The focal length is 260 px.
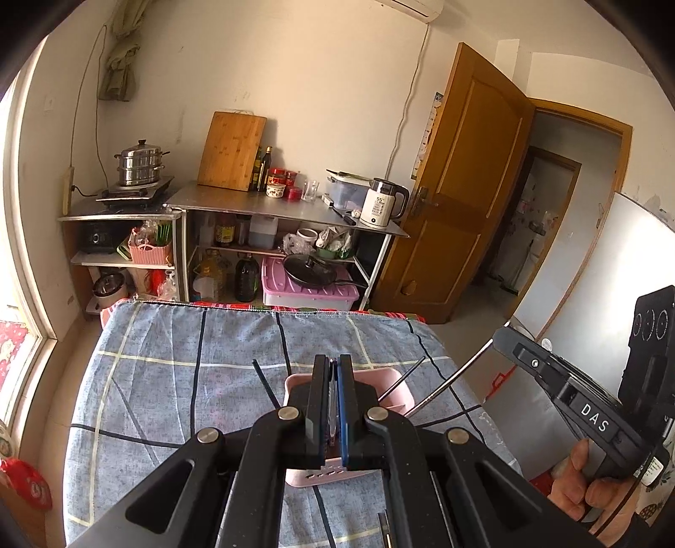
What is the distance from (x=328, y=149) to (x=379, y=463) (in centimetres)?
159.6

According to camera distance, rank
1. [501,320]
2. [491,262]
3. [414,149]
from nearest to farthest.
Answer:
1. [414,149]
2. [501,320]
3. [491,262]

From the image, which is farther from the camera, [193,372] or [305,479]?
[193,372]

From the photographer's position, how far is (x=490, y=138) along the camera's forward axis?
1.154 m

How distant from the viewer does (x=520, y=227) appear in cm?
284.2

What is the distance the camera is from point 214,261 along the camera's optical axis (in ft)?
4.605

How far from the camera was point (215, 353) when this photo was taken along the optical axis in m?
0.427

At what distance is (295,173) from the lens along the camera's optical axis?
4.597ft

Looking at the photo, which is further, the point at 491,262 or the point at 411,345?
the point at 491,262

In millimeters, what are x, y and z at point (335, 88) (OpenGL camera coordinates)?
(7, 1199, -1149)

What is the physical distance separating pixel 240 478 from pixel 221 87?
1.632m

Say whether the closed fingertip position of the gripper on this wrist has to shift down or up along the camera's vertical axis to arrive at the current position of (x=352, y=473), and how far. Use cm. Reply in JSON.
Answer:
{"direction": "down", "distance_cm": 21.7}

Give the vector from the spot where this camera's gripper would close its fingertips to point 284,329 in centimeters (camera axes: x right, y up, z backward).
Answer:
(-10.3, -3.5, -39.7)

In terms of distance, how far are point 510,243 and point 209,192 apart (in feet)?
11.746

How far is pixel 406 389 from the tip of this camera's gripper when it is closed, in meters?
0.212

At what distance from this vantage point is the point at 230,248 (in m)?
1.412

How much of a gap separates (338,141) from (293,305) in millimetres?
1003

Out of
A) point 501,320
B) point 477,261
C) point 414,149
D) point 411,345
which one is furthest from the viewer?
point 501,320

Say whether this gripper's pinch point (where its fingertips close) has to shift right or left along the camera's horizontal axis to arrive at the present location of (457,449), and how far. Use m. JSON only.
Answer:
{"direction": "right", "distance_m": 0.036}

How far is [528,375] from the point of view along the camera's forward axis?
2.664 ft

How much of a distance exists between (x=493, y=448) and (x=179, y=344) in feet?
2.094

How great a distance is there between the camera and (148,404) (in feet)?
0.974

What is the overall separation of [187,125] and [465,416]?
173.9 centimetres

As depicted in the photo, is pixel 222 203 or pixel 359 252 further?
pixel 359 252

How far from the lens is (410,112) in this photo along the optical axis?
131.9 cm

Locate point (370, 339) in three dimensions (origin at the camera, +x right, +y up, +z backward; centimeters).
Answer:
(8.2, -10.0, -57.6)

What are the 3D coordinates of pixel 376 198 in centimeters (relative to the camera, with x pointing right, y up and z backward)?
(20.5, 46.5, -118.1)
